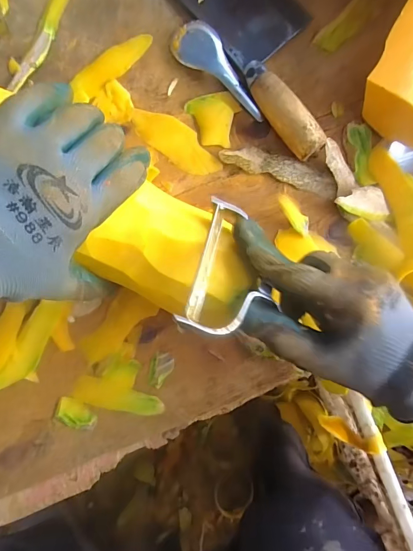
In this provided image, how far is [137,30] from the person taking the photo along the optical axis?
13.82 inches

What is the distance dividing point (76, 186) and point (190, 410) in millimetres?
221

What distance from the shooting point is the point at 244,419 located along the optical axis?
626 millimetres

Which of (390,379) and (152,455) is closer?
(390,379)

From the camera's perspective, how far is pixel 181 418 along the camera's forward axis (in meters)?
0.334

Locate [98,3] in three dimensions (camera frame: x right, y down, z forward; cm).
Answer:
(-10.4, -26.0, 34.9)

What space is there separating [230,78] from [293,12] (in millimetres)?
84

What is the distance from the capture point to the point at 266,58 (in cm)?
33.8

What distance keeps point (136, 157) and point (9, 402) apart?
248mm

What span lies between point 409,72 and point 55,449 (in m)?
0.440

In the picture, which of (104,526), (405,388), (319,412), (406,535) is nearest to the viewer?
(405,388)

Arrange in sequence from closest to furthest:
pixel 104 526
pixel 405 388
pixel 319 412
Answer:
pixel 405 388
pixel 319 412
pixel 104 526

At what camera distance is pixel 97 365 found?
33.5 cm

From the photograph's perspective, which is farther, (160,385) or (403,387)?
(160,385)

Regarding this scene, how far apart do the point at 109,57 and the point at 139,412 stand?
0.335 metres

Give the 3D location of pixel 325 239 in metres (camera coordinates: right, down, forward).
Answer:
(0.110, -0.033, 0.338)

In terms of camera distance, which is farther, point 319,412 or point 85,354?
point 319,412

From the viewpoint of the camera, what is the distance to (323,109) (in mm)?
343

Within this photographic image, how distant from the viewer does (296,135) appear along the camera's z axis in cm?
31.8

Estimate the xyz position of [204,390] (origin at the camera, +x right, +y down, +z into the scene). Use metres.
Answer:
(-0.002, 0.106, 0.335)

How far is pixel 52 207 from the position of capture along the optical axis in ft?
0.693

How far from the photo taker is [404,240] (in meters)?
0.327

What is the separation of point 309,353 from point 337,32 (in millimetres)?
300
